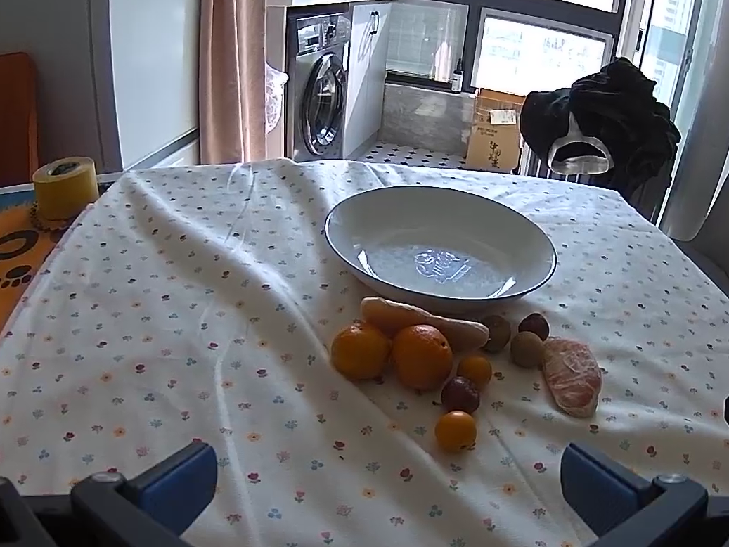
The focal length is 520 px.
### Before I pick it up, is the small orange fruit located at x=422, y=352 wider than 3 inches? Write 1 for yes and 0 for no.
0

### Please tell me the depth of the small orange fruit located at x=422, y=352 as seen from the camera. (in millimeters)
340 millimeters

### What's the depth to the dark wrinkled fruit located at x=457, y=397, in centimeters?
33.0 centimeters

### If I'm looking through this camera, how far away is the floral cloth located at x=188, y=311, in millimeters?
395 millimeters

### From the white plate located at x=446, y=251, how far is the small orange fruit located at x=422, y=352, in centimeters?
18.5 centimeters

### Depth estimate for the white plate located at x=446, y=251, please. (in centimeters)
49.9 centimeters

